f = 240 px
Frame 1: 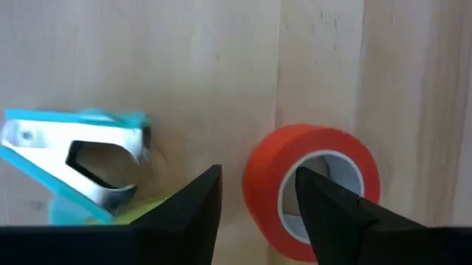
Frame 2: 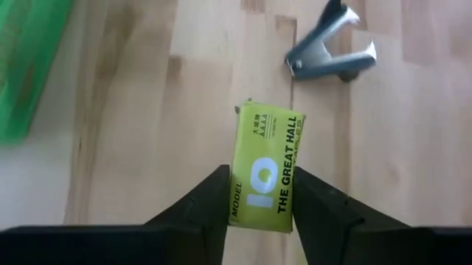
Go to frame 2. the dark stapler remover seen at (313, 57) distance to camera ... 17.1 centimetres
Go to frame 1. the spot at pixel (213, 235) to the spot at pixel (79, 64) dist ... 11.7 centimetres
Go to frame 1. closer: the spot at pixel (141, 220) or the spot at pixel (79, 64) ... the spot at pixel (141, 220)
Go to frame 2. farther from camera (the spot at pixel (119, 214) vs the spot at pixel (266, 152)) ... the spot at pixel (119, 214)
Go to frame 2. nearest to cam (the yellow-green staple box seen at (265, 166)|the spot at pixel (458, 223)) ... the yellow-green staple box seen at (265, 166)
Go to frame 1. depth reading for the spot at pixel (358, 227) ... 5.9 centimetres
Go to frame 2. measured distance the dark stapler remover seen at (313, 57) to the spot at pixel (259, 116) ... 10.0 centimetres
